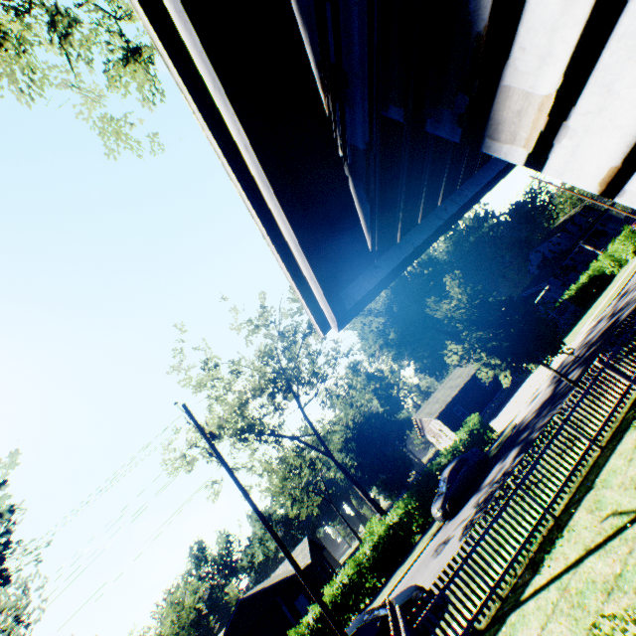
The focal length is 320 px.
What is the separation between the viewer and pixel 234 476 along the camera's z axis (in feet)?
41.3

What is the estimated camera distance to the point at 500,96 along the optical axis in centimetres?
102

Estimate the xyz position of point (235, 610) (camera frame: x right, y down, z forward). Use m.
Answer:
(-7.16, 25.27, 27.45)

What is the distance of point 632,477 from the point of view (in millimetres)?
7008

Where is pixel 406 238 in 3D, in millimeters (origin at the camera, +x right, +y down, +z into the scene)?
(665, -591, 2377)

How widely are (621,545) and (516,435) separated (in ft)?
50.5

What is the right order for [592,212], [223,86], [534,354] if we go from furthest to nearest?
[592,212]
[534,354]
[223,86]

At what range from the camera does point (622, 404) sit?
9742 mm

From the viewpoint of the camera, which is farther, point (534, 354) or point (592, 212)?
point (592, 212)

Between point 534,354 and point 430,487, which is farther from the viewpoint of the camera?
point 430,487

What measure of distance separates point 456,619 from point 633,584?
4.58 meters

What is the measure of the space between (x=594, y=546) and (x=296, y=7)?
9690mm

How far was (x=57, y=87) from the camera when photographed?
12773mm

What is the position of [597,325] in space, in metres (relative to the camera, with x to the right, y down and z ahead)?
(19.82, 0.53, 22.53)

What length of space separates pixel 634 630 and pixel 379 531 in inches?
824

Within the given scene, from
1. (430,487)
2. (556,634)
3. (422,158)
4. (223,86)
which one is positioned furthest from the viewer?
(430,487)

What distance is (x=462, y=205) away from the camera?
2.47m

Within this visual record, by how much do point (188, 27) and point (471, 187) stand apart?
87.1 inches

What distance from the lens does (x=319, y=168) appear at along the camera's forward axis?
1.75 metres

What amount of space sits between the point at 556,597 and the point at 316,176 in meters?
9.14

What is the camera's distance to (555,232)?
5741 cm

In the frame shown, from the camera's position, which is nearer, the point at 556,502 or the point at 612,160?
the point at 612,160

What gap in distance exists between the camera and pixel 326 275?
1908 millimetres
